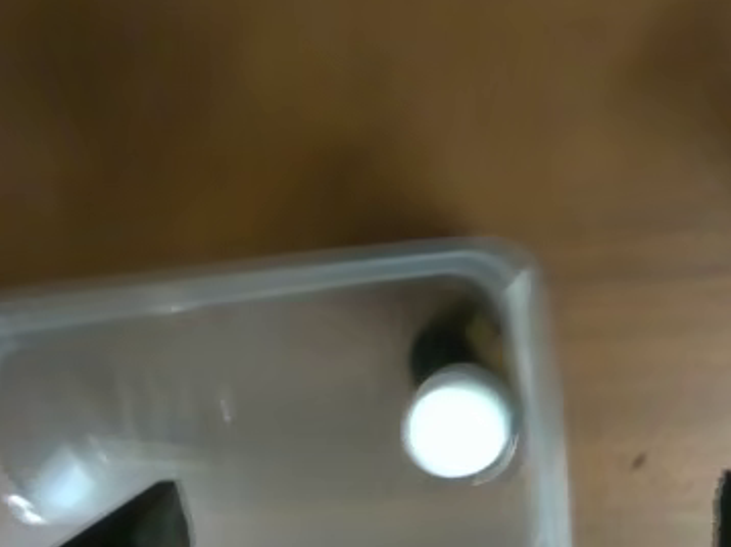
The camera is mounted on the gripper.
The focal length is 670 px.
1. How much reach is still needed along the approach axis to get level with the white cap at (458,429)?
9.1 cm
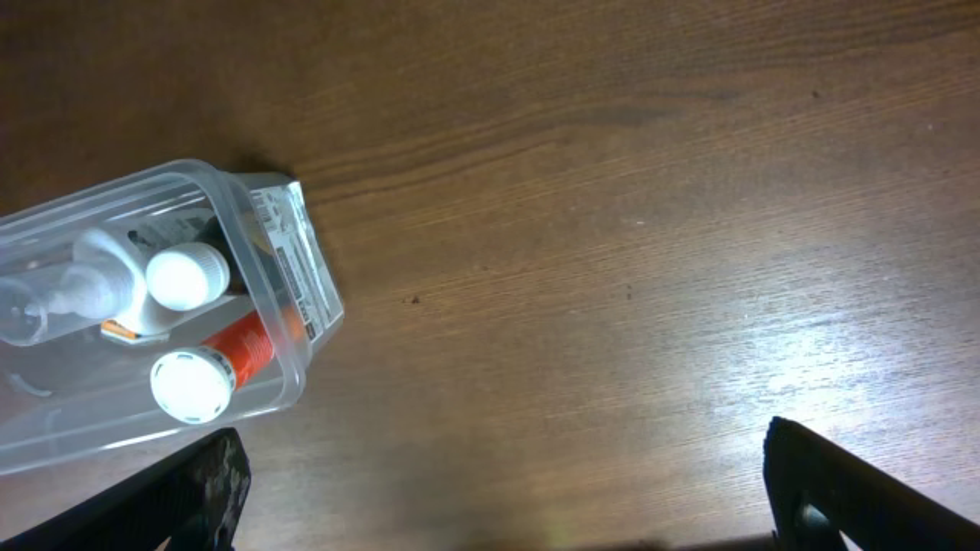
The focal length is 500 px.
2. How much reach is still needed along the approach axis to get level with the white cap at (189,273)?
12.9 cm
